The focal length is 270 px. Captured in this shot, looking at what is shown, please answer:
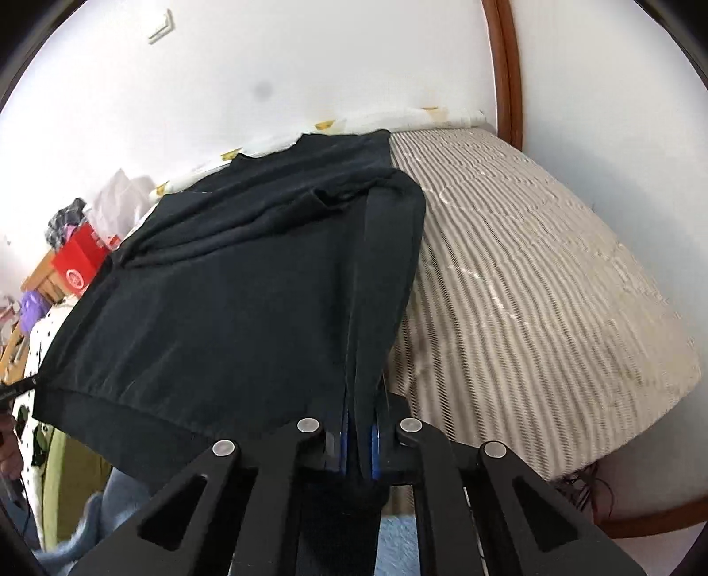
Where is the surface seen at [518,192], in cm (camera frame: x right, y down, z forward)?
(21.6, -14.3, 29.5)

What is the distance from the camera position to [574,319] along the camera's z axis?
0.555 ft

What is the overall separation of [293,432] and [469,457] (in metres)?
0.054

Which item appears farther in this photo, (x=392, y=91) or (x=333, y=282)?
(x=392, y=91)

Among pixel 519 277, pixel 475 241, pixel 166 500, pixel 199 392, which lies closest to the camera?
pixel 166 500

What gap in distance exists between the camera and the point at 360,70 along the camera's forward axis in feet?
1.528

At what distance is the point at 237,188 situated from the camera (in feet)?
1.217

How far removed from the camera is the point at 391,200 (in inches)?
10.24

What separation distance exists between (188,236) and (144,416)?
9.92 inches

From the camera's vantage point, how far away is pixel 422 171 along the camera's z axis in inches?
14.32

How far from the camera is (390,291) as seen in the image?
182 millimetres

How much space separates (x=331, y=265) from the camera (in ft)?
0.748

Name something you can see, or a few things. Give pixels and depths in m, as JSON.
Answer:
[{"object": "striped cover", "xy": [531, 288], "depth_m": 0.198}]

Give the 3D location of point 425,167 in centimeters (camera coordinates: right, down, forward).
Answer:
(10.9, -20.3, 37.3)

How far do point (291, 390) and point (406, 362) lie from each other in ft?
0.256

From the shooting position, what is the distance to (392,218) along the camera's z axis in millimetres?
237

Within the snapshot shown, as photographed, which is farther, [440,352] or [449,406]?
[440,352]

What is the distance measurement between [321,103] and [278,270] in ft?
1.715
